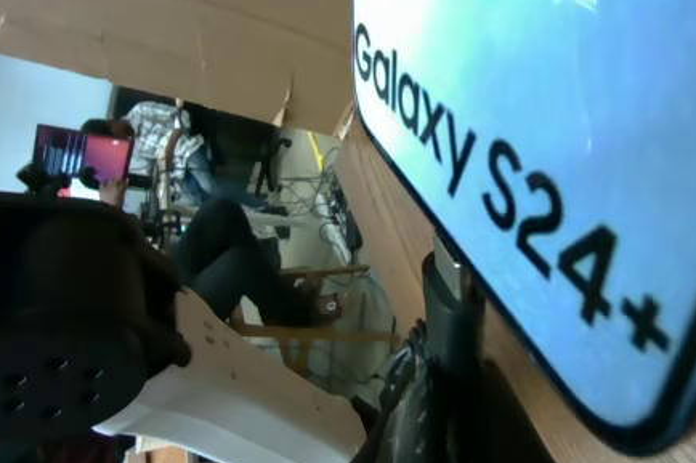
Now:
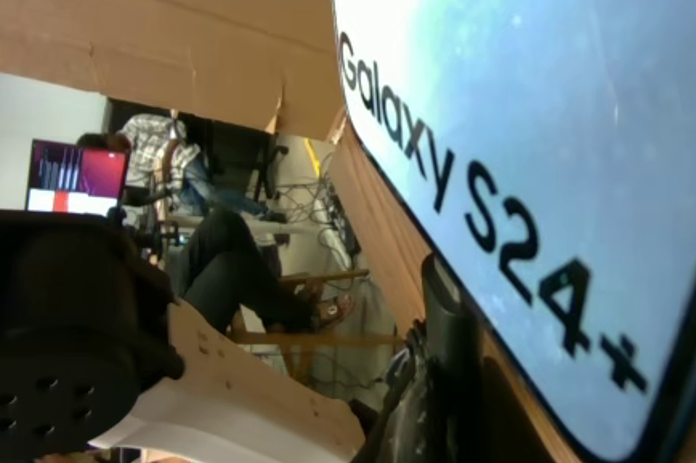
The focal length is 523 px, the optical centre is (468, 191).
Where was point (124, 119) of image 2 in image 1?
[129, 106]
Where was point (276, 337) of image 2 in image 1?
[275, 330]
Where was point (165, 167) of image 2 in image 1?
[169, 156]
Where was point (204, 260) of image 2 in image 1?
[205, 250]
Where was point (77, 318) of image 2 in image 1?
[86, 310]
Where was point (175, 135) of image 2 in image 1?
[179, 124]
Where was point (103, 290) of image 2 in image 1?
[112, 282]
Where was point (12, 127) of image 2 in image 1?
[18, 111]
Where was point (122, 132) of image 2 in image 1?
[127, 118]
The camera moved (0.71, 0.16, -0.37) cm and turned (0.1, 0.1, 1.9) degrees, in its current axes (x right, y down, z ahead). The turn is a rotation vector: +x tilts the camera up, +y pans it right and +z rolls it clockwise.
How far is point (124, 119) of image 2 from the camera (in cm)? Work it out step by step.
Match in image 1: (129, 106)
Lens distortion: small
With the camera's turn undone = (129, 106) rotated by (-0.1, -0.1, -1.9) degrees = (125, 118)
Shift in x = 125 − 124 = 1 px, too small to triangulate
Depth by eye ≈ 328.1 cm
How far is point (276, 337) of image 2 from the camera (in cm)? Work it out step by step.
Match in image 1: (275, 330)
Lens distortion: small
With the camera's turn undone = (275, 330) rotated by (-0.1, -0.1, -1.9) degrees = (279, 337)
Shift in x = 279 − 276 = 3 px, too small to triangulate
Depth by eye ≈ 203.5 cm
